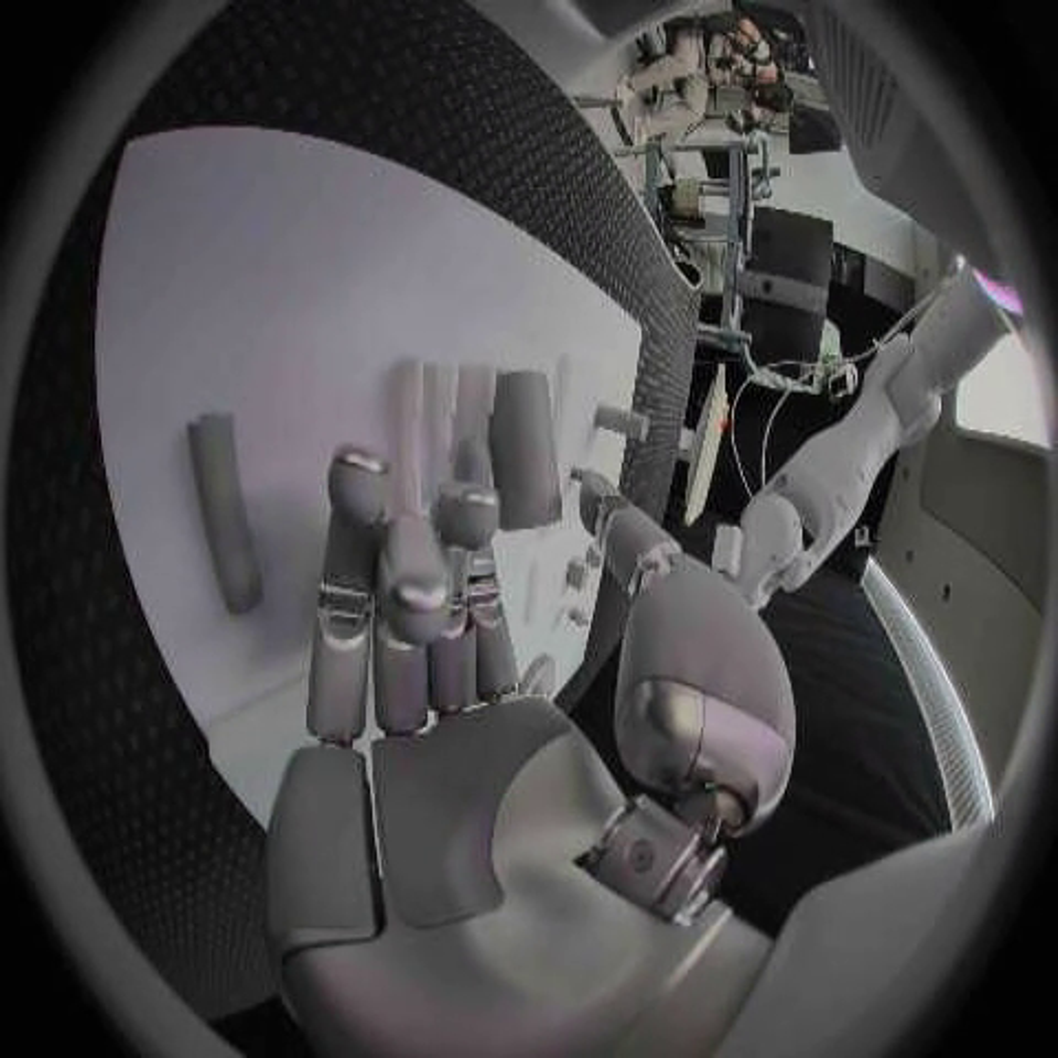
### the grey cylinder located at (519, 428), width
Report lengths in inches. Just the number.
1.1

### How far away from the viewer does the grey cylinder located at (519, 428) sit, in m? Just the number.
0.127

